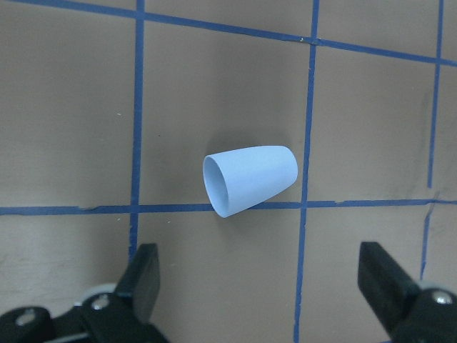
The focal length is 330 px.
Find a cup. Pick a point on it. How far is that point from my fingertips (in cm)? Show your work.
Where the fingertips would meet: pixel (258, 251), depth ≈ 15.9 cm
Cup: pixel (241, 178), depth ≈ 38.2 cm
Forward = object depth - fingertip depth = 38.2 - 15.9 = 22.3 cm
Right of the fingertips ≈ -0.3 cm
Down from the fingertips ≈ -2.9 cm
Total distance = √(forward² + right² + down²) = √(22.3² + (-0.3)² + (-2.9)²) = 22.5 cm
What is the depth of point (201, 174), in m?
0.44
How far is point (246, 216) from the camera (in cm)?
46.6
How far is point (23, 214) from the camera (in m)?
0.38
